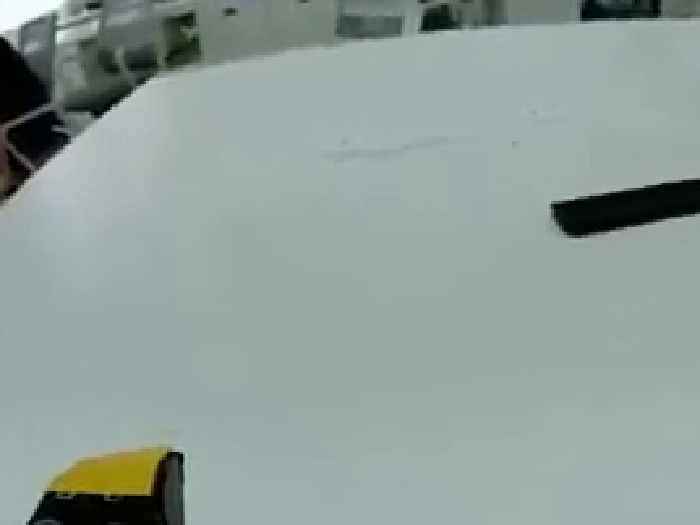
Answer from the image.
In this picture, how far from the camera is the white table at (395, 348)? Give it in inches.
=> ~13.0 inches.
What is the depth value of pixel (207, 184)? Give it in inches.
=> ~22.9 inches.
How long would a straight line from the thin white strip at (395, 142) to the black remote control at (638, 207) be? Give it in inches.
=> ~11.3 inches.
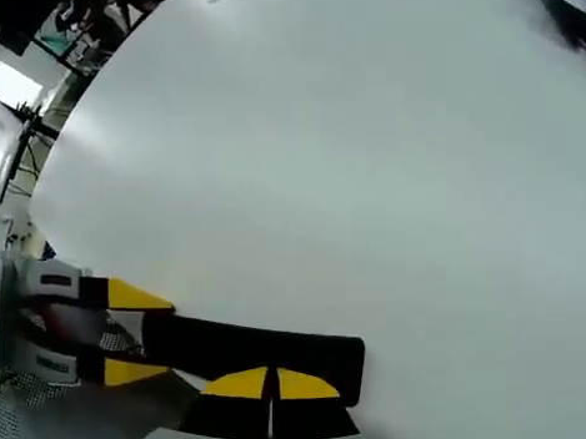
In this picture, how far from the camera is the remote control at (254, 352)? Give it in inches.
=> ~4.8 inches.
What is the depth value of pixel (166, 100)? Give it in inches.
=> ~10.9 inches.
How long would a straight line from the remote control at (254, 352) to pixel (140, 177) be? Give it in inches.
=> ~8.4 inches.
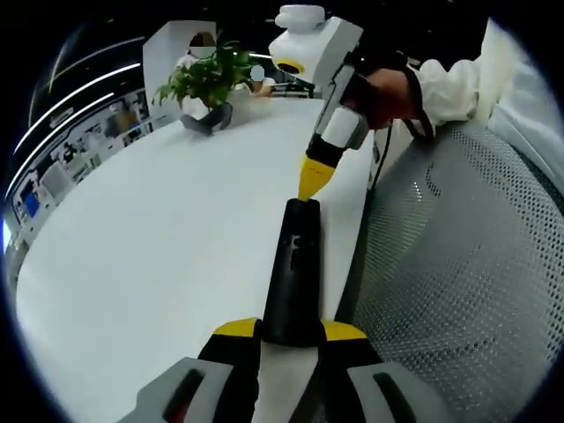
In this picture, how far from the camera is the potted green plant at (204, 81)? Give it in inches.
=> ~16.1 inches.
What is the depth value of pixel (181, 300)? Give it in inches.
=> ~5.1 inches.
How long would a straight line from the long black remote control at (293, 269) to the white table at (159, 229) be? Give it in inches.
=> ~7.0 inches.
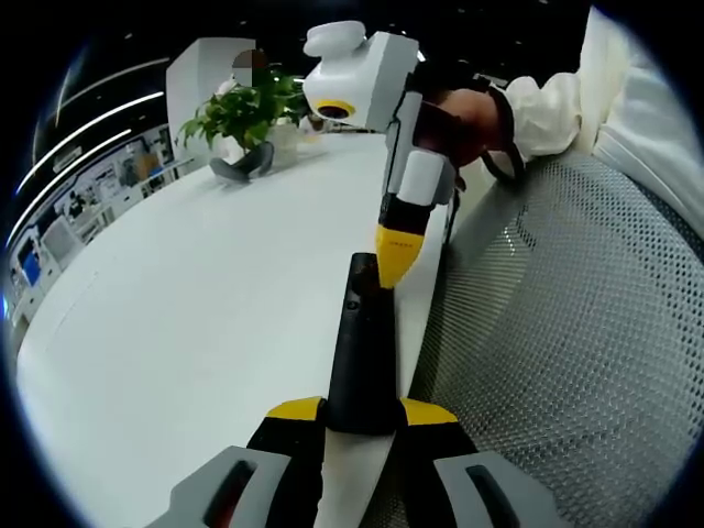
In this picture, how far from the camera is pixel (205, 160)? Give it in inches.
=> ~77.9 inches.
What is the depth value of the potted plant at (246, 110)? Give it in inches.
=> ~16.1 inches.
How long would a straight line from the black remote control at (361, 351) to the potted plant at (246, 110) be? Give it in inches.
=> ~24.4 inches.
